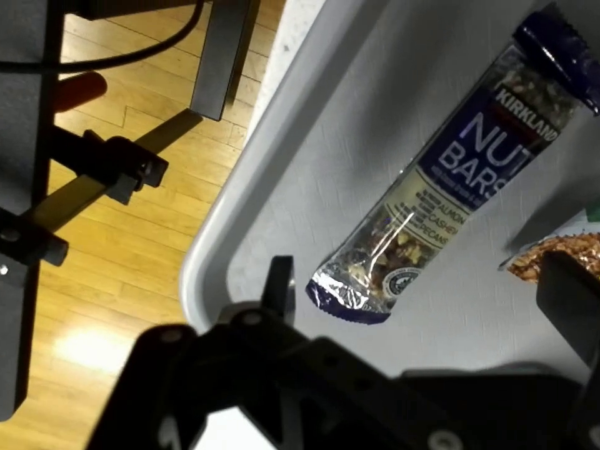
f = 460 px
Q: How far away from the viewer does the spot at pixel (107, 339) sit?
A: roughly 61.2 inches
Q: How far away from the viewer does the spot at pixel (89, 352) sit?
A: roughly 62.6 inches
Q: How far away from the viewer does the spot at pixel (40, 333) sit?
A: roughly 62.1 inches
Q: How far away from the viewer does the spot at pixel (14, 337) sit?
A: roughly 12.2 inches
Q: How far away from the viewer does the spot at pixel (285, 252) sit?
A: roughly 9.1 inches
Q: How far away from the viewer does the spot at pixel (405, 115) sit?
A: roughly 7.5 inches
